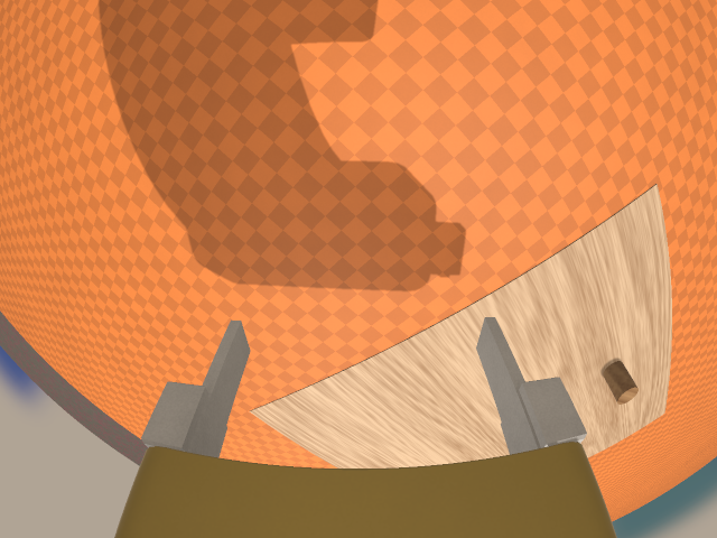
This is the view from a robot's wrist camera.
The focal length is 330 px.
Tell me if the tool tip is pointed at the spot at pixel <269, 261> with no more than 22 millimetres of miss.
no
Per the end effector's camera, does it need to go up or down to point at the cylinder @ <620, 382>?
In this camera frame, the fingers aim at the cylinder @ <620, 382> once they move down.
Tell the distance of the fingers tips to the spot at pixel <522, 159>.
From the end effector fingertips to the spot at pixel <522, 159> it is 106 millimetres.
Robot, how far forward along the gripper's pointing direction is the cylinder @ <620, 382> from your fingertips?
The cylinder @ <620, 382> lies ahead of the gripper tips, along the gripper axis, by 12 millimetres.
Fingertips to the spot at pixel <388, 15>: how far?
Measured from the fingertips, the spot at pixel <388, 15> is 133 millimetres away.
how far is the cylinder @ <620, 382> off the gripper centerline, left or right?
To be in line with the cylinder @ <620, 382>, the fingertips should slide 190 millimetres right.
